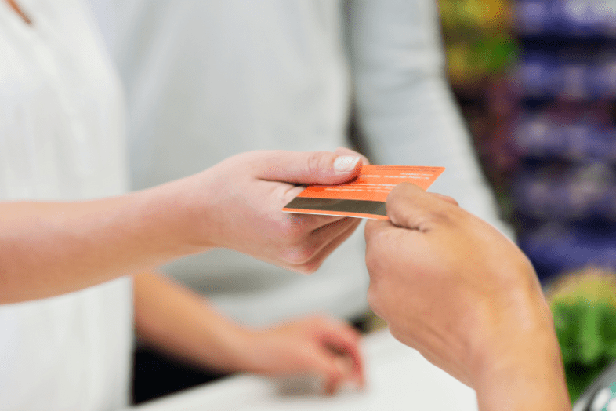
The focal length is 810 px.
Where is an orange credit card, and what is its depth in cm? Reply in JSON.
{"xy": [362, 192], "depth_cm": 41.2}
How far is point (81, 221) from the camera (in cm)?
45.8
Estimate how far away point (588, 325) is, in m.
0.537
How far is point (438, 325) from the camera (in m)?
0.386
